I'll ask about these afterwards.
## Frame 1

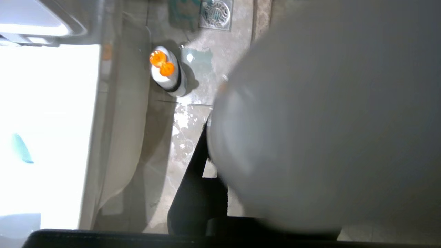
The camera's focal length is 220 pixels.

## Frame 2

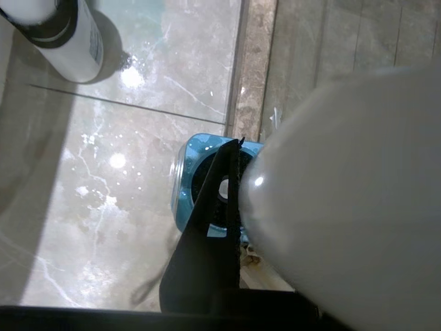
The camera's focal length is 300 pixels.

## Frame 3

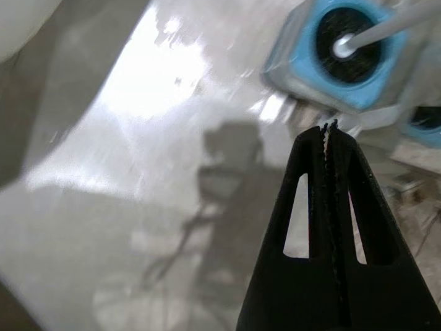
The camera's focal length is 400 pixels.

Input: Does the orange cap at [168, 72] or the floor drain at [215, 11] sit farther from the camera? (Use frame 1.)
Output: The floor drain.
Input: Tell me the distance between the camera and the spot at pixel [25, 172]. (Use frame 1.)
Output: 45.0cm.
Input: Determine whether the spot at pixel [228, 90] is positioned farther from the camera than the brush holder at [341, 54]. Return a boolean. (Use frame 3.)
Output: True
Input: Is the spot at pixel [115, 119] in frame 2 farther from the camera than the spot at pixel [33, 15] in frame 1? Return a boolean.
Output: True
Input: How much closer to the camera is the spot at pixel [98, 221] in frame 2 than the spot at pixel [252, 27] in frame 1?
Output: 28.1cm.
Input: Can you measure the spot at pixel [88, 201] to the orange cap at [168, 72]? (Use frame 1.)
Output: 25.0cm.
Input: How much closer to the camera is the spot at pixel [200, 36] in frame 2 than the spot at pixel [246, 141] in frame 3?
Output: 9.0cm.
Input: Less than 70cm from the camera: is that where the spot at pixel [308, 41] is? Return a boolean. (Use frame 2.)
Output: True
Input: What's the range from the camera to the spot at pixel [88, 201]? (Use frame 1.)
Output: 29.4cm.
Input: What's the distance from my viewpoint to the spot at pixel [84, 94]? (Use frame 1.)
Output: 27.6cm.
